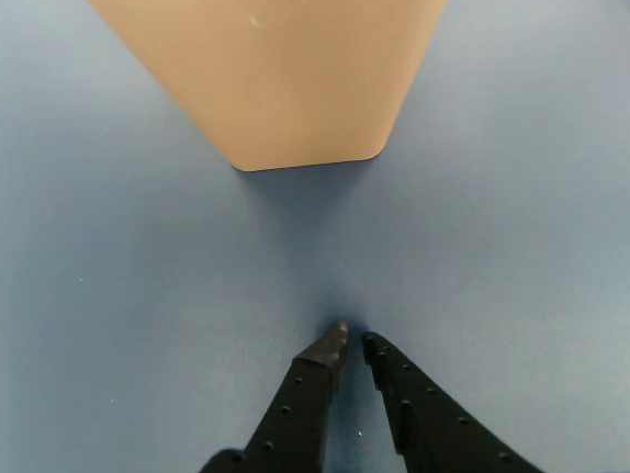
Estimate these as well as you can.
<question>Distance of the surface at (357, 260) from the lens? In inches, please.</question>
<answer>~5.5 inches</answer>
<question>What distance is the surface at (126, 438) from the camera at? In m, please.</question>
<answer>~0.134 metres</answer>
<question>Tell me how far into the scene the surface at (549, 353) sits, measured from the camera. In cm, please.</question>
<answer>~13.0 centimetres</answer>
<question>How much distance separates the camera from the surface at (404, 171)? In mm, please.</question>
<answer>~145 millimetres</answer>
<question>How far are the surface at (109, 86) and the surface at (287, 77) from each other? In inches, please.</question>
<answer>~5.7 inches</answer>
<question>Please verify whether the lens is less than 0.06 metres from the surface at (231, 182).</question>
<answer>no</answer>
